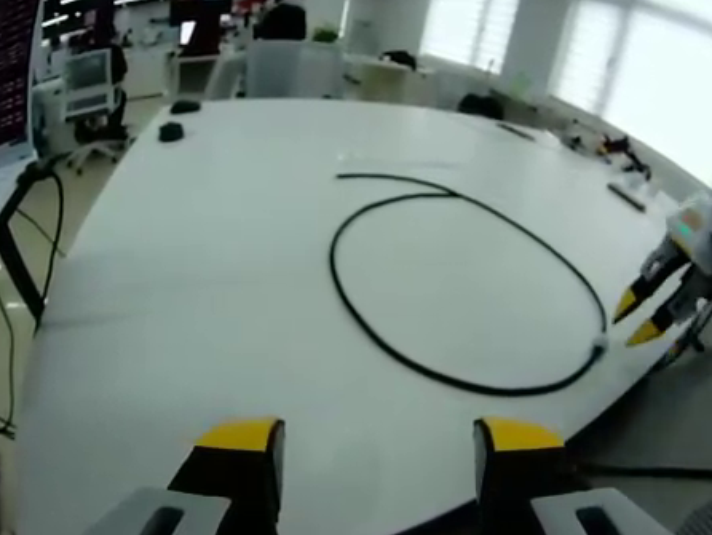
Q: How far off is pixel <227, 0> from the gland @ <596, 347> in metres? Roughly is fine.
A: 3.54 m
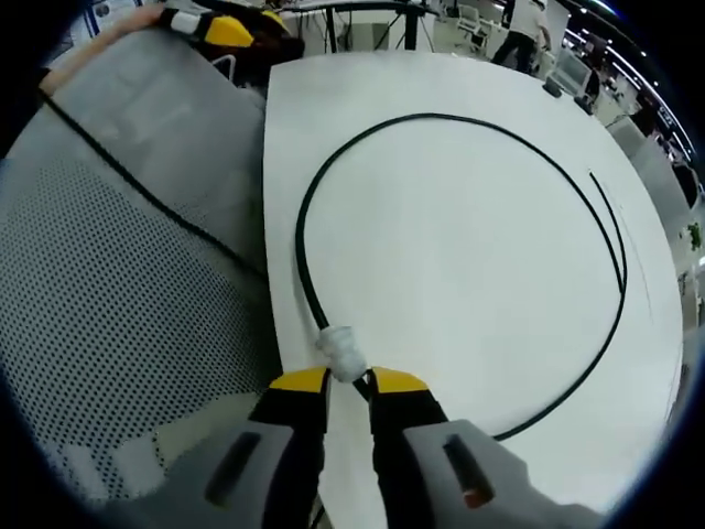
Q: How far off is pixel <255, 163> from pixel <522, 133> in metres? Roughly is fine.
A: 0.39 m
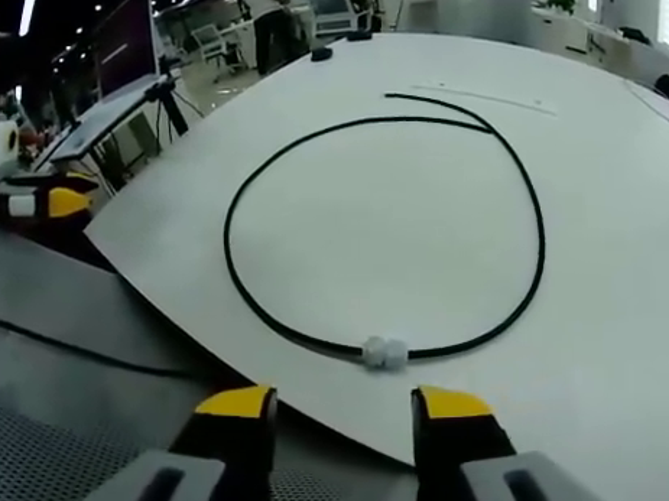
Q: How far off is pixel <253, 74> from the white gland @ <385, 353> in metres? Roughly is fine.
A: 4.64 m
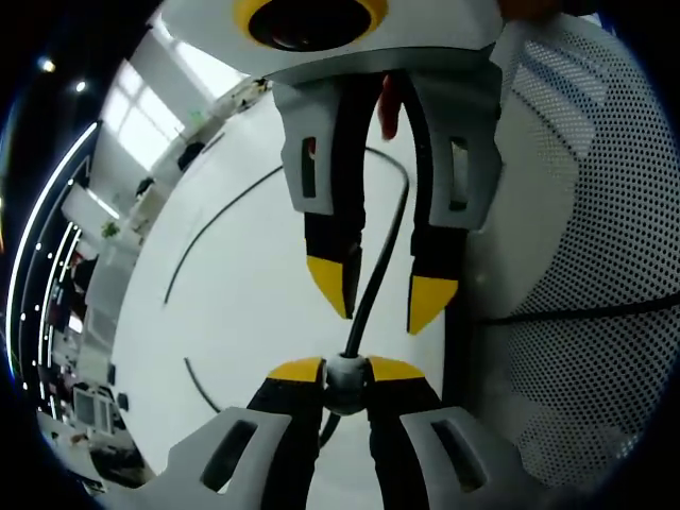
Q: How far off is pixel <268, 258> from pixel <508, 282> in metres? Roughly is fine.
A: 0.30 m
